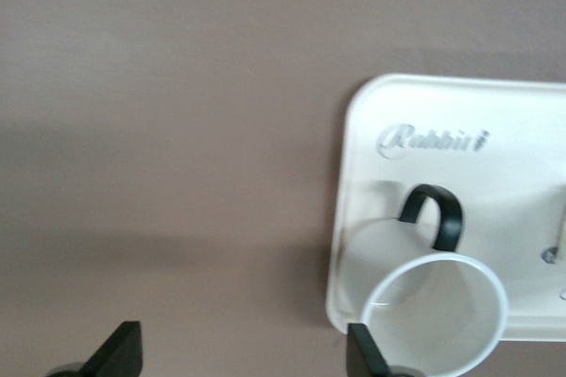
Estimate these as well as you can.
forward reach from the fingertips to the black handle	2.8 in
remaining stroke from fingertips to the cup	5.5 in
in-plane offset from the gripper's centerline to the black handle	right: 5.0 in, up: 2.0 in
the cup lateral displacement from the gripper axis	right: 5.8 in
